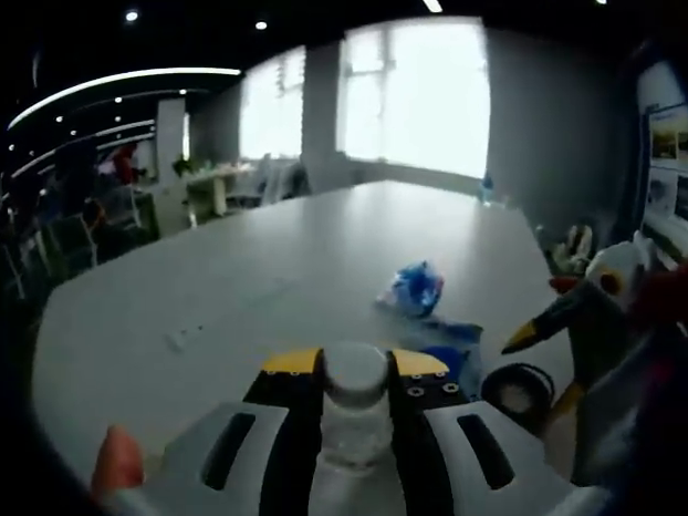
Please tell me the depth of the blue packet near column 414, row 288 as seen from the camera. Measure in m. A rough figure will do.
0.42 m

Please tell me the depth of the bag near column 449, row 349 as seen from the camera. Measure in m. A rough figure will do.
0.30 m

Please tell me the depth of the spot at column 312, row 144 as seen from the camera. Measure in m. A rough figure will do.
2.83 m

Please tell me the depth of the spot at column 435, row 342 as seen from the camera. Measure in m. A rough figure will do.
0.32 m

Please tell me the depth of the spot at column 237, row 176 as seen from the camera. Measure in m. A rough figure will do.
2.84 m

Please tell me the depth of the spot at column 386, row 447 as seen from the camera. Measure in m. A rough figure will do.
0.19 m

